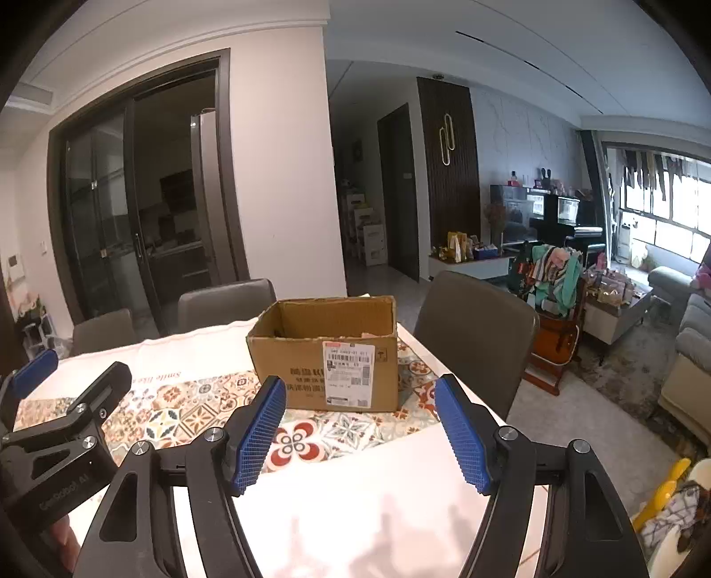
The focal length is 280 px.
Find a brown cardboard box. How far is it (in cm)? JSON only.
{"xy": [285, 342], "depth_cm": 38.9}
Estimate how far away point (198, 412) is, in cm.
44.2
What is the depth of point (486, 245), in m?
2.634
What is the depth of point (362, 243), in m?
3.821
